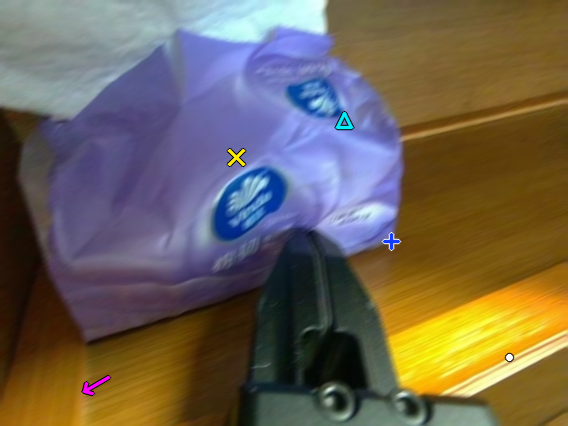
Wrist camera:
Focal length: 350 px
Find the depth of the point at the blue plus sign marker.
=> 14.0 cm
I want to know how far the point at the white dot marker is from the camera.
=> 10.2 cm
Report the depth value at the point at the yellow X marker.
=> 10.0 cm
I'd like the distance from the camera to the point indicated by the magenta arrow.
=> 10.2 cm
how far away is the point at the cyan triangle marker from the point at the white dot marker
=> 8.6 cm
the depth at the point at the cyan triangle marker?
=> 10.8 cm
